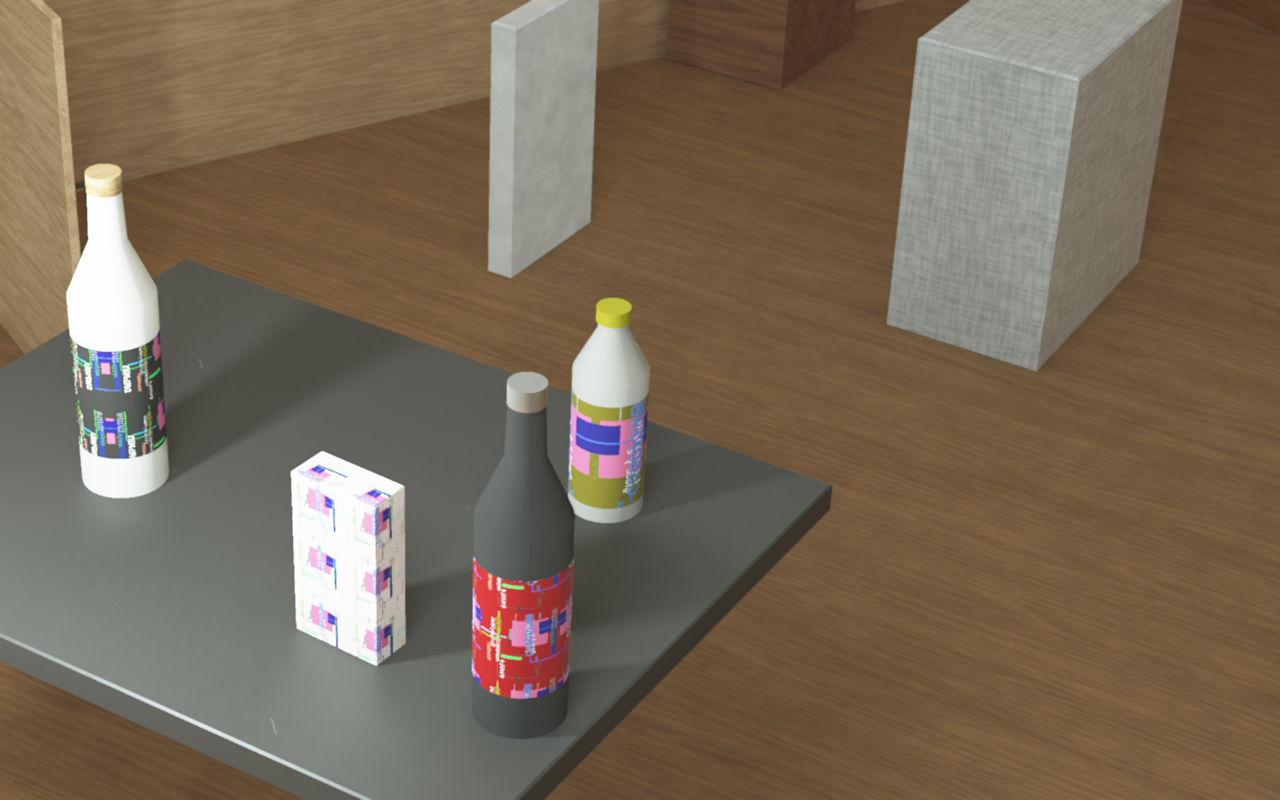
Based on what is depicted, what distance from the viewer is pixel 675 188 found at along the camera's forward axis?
4476 mm

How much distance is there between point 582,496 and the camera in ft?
7.15

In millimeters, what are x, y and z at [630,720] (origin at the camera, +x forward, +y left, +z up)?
(3161, 12, -410)

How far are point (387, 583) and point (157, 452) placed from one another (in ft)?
1.08

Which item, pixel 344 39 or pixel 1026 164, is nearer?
pixel 1026 164

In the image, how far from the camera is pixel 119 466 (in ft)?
7.12

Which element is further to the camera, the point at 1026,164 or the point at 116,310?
the point at 1026,164

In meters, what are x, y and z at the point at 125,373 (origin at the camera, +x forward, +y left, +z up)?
(2.123, 0.442, 0.023)

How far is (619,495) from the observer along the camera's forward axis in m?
2.17

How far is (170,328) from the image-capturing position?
96.28 inches

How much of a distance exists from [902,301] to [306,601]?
7.109 feet

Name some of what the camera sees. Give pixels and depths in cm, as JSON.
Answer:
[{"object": "box", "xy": [349, 557], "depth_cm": 195.8}]

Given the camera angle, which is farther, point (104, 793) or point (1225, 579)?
point (1225, 579)

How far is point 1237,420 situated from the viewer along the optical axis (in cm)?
386.5

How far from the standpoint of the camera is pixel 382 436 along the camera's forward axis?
2292 mm

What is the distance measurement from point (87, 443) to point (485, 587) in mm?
489

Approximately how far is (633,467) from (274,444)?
13.67 inches

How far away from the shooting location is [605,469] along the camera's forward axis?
84.92 inches
